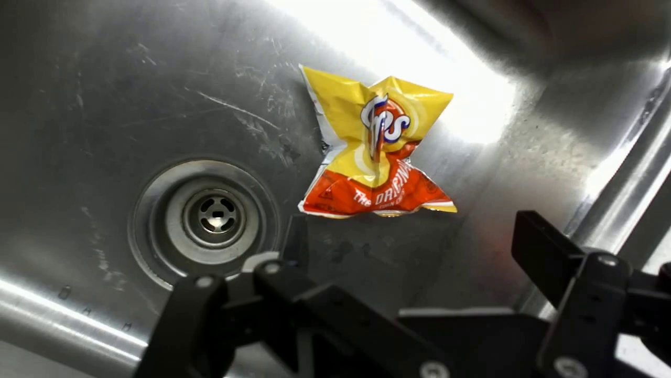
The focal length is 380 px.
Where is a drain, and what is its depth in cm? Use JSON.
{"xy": [203, 223], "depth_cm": 32.2}
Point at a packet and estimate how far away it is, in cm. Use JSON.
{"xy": [376, 119], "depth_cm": 26.2}
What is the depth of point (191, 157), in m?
0.295
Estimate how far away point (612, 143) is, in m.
0.233
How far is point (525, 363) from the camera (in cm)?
8.1
